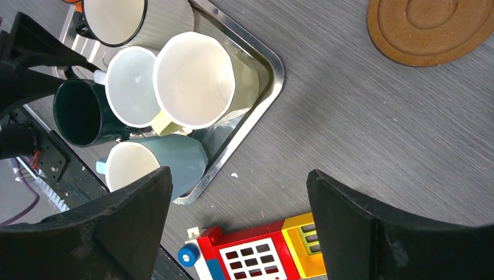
* **L/R offset from the fingertips to the light blue cup @ (173, 151):** 7 cm to the left
* **the green cup @ (90, 125) left or right of hand:** left
* **the coaster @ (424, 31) left-right relation to gripper:** right
* **camera-to-light blue cup @ (173, 151) distance:** 28 cm
